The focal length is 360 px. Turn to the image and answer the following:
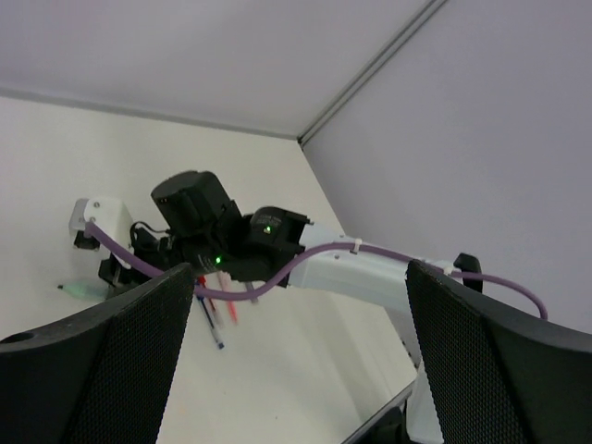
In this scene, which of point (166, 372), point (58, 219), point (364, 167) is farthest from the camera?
point (364, 167)

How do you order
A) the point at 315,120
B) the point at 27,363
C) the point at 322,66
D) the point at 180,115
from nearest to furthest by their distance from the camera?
the point at 27,363 → the point at 180,115 → the point at 322,66 → the point at 315,120

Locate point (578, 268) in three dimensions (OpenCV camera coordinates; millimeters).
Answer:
(543, 88, 702)

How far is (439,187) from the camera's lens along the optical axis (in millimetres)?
868

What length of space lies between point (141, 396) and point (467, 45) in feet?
3.059

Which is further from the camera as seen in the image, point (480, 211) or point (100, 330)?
point (480, 211)

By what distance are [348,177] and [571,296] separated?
585mm

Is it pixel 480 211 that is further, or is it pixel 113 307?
pixel 480 211

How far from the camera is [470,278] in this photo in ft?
1.297

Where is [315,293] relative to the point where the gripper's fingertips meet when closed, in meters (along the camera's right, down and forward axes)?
(0.033, 0.131, 0.628)

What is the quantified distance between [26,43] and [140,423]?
65.7 centimetres

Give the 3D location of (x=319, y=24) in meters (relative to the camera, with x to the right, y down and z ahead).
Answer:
(0.038, -0.416, 0.751)

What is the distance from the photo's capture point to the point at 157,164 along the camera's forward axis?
2.235ft

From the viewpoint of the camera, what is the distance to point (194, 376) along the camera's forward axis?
1.719ft

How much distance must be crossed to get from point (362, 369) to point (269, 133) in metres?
0.650

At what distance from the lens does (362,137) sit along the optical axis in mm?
996

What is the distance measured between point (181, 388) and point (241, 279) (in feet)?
0.716

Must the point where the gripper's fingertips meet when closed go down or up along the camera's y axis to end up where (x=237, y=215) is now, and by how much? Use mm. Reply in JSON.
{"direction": "up", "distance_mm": 27}

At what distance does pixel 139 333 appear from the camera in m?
0.100

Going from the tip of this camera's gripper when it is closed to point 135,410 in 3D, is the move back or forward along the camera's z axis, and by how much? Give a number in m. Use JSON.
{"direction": "back", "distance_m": 0.052}

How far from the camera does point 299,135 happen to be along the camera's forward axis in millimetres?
1101

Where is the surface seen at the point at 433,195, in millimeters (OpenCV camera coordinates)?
(321, -68, 880)

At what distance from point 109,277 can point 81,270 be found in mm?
140

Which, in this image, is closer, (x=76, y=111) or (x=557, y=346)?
(x=557, y=346)

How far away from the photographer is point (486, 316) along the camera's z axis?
8.6 centimetres

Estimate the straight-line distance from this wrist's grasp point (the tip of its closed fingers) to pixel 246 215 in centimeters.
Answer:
28.5

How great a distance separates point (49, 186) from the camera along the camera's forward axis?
1.730ft
